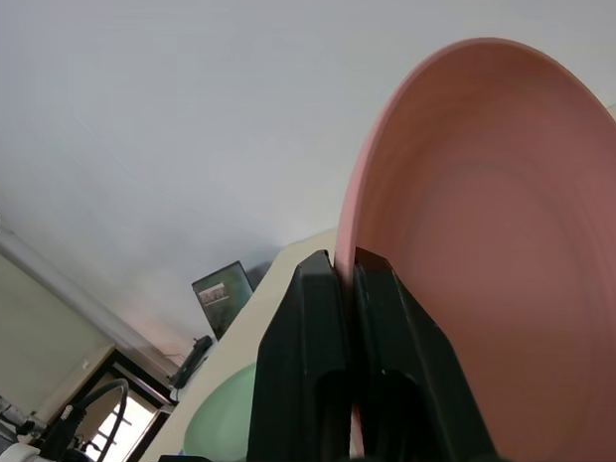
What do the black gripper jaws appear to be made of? Plastic or rubber
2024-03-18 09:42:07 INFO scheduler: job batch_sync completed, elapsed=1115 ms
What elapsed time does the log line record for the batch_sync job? The log line records an elapsed time of 1115 ms.
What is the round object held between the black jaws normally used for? Serving food
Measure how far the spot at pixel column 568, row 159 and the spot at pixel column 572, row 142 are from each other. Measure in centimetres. 0.7
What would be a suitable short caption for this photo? Gripper holding a pink plate
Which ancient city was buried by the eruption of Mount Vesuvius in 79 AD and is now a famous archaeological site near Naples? The city was Pompeii.
